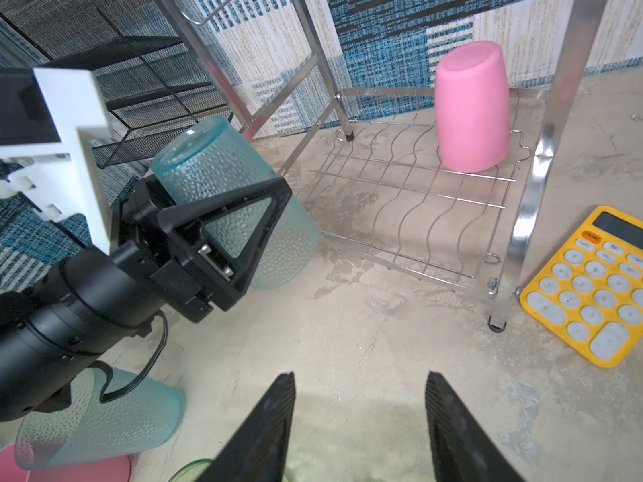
Input: Grasp planning: width of the opaque pink tumbler seen at x=472, y=107 (m)?
Output: 0.072 meters.
Input: Which one is more in the foreground, the yellow calculator seen at x=603, y=288 or the dish rack seen at x=429, y=219?
Output: The yellow calculator.
Input: Tell me the distance from the camera to the opaque pink tumbler seen at x=472, y=107. (in m)
Output: 0.261 meters.
